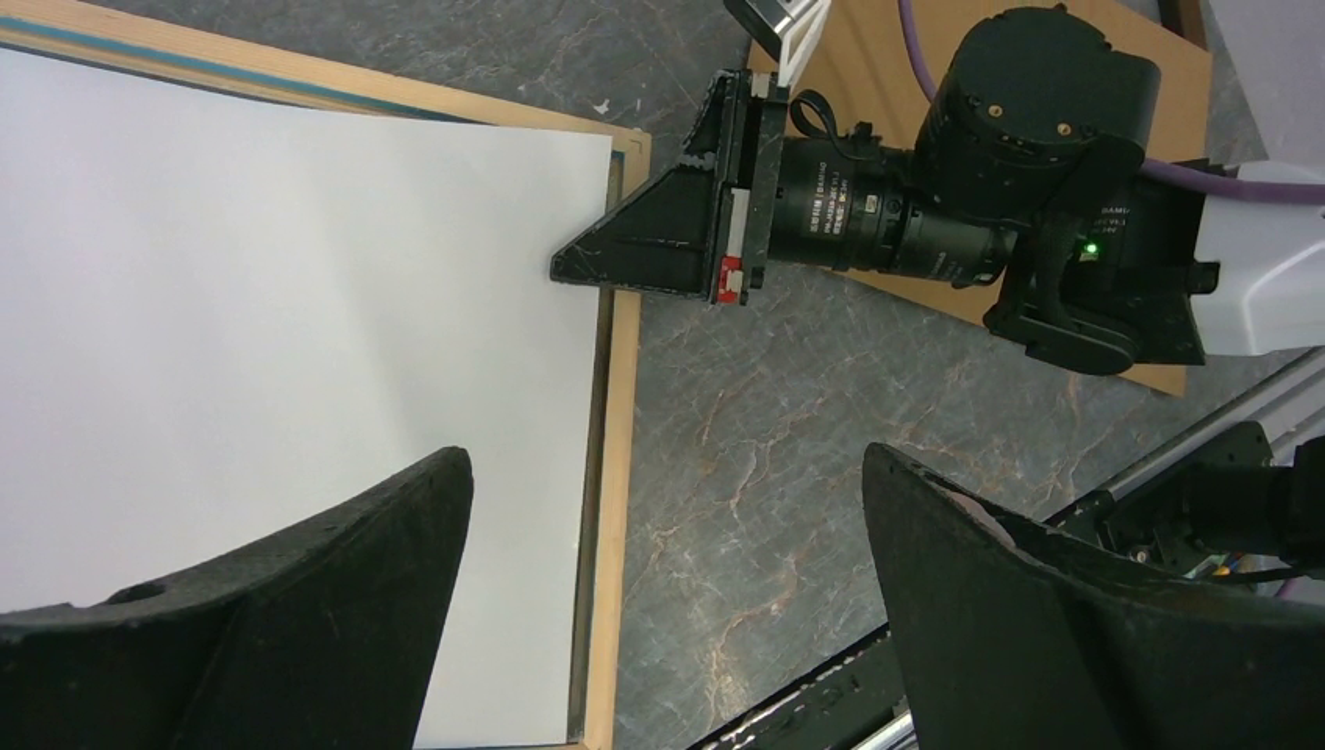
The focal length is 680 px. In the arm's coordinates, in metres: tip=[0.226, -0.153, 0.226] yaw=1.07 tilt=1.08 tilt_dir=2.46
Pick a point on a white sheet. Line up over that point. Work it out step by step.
White sheet: at (288, 316)
Going straight down, the gripper lands at: (534, 481)
Error right in the image: about -0.119 m
Error up in the image: about 0.078 m
Image right, in the arm's axes = (cos(yaw), sin(yaw)) = (cos(1.07), sin(1.07)) = (0.480, 0.877)
Image up, in the arm's axes = (-sin(yaw), cos(yaw)) = (-0.877, 0.480)
Move = error right * image right + error up * image up = -0.119 * (0.480, 0.877) + 0.078 * (-0.877, 0.480) = (-0.126, -0.067) m
Goal = tip + move = (0.226, -0.153) + (-0.126, -0.067) = (0.100, -0.220) m
Distance to move = sqrt((-0.126)^2 + (-0.067)^2) = 0.143 m
Lined up before the move (within 0.02 m)? 0.143 >= 0.02, so no
